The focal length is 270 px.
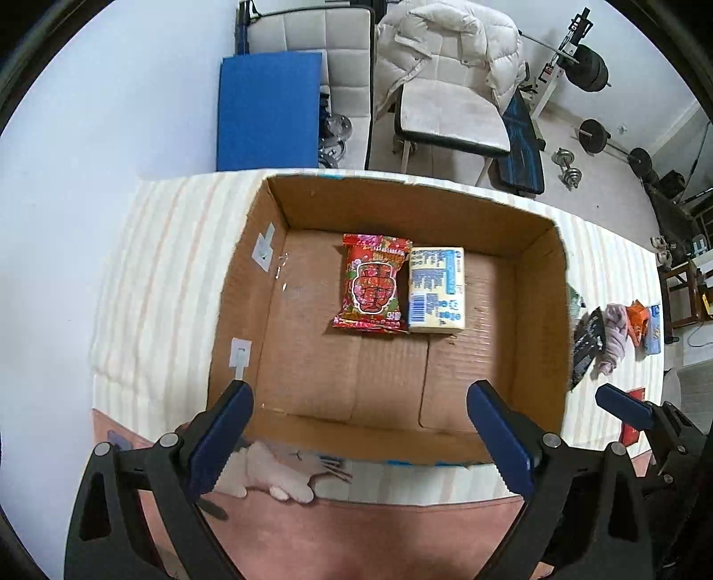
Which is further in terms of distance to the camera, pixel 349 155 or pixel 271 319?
pixel 349 155

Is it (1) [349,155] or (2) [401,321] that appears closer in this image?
(2) [401,321]

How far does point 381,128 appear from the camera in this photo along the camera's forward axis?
120.7 cm

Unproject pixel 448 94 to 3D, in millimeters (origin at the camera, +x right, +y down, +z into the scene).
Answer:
(367, -837, 829)

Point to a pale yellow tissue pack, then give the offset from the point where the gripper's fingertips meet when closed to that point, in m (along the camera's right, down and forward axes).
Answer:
[437, 290], offset (0.086, -0.044, 0.156)

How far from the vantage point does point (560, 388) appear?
0.686 ft

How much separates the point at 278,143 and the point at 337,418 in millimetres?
712

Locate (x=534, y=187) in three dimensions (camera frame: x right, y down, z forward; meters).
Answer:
(0.902, -0.573, 1.088)

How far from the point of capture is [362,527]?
271 millimetres

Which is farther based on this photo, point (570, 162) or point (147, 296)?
point (570, 162)

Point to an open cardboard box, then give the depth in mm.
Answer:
[539,321], 268 mm

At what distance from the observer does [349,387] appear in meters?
0.309

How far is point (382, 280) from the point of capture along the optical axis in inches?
12.05

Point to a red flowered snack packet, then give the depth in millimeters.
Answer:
(373, 283), 307 millimeters

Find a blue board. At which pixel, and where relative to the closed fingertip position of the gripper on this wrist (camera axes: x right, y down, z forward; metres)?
[268, 109], offset (-0.259, -0.573, 0.471)

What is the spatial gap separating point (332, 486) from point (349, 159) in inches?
32.11

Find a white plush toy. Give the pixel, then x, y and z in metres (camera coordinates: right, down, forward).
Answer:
(272, 473), at (-0.114, 0.230, 0.289)

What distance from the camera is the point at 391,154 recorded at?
1.193m

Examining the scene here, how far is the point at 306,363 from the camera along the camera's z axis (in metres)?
0.314

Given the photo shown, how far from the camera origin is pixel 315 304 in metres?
0.333

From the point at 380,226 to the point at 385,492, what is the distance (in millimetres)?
342

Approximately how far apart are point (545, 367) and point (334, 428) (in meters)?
0.247
